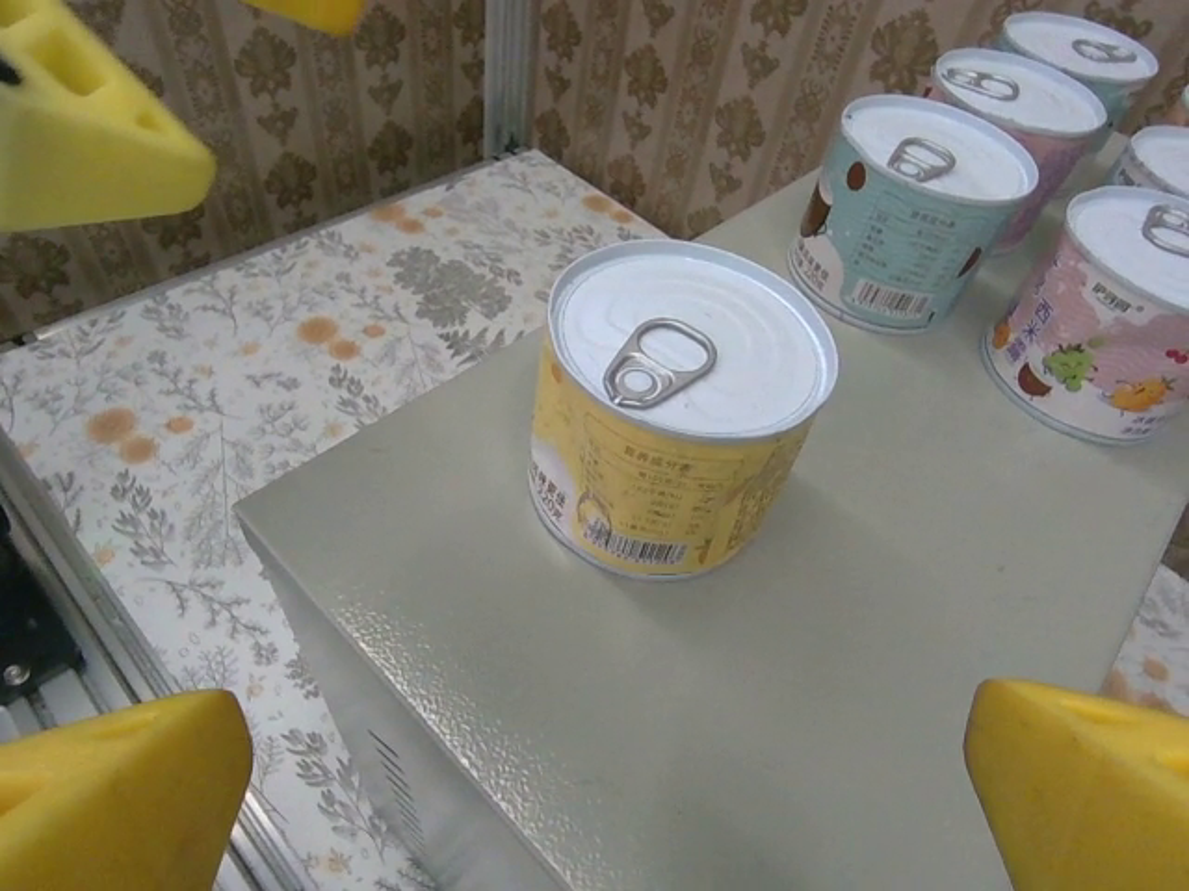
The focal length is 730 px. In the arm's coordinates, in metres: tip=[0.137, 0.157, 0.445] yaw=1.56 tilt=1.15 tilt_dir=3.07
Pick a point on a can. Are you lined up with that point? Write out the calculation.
Can: at (688, 375)
Going straight down, the gripper lands at: (558, 860)
Error right in the image: about 0.024 m
Error up in the image: about 0.091 m
Image right, in the arm's axes = (cos(yaw), sin(yaw)) = (cos(1.56), sin(1.56)) = (0.011, 1.000)
Image up, in the arm's axes = (-sin(yaw), cos(yaw)) = (-1.000, 0.011)
Move = error right * image right + error up * image up = 0.024 * (0.011, 1.000) + 0.091 * (-1.000, 0.011) = (-0.091, 0.025) m
New position = tip + move = (0.137, 0.157) + (-0.091, 0.025) = (0.046, 0.182) m
Length of the move = sqrt((-0.091)^2 + 0.025^2) = 0.094 m
Lined up (within 0.02 m)? 0.094 >= 0.02, so no
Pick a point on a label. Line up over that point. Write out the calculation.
Label: at (651, 502)
Going straight down, the gripper lands at: (558, 860)
Error right in the image: about 0.018 m
Error up in the image: about 0.072 m
Image right, in the arm's axes = (cos(yaw), sin(yaw)) = (cos(1.56), sin(1.56)) = (0.011, 1.000)
Image up, in the arm's axes = (-sin(yaw), cos(yaw)) = (-1.000, 0.011)
Move = error right * image right + error up * image up = 0.018 * (0.011, 1.000) + 0.072 * (-1.000, 0.011) = (-0.072, 0.019) m
New position = tip + move = (0.137, 0.157) + (-0.072, 0.019) = (0.065, 0.176) m
Length of the move = sqrt((-0.072)^2 + 0.019^2) = 0.074 m
Lined up before the move (within 0.02 m)? 0.074 >= 0.02, so no
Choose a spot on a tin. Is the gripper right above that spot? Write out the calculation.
Tin: at (1087, 351)
Going straight down, the gripper lands at: (558, 860)
Error right in the image: about 0.177 m
Error up in the image: about 0.149 m
Image right, in the arm's axes = (cos(yaw), sin(yaw)) = (cos(1.56), sin(1.56)) = (0.011, 1.000)
Image up, in the arm's axes = (-sin(yaw), cos(yaw)) = (-1.000, 0.011)
Move = error right * image right + error up * image up = 0.177 * (0.011, 1.000) + 0.149 * (-1.000, 0.011) = (-0.147, 0.179) m
New position = tip + move = (0.137, 0.157) + (-0.147, 0.179) = (-0.010, 0.336) m
Length of the move = sqrt((-0.147)^2 + 0.179^2) = 0.232 m
Lined up (within 0.02 m)? 0.232 >= 0.02, so no
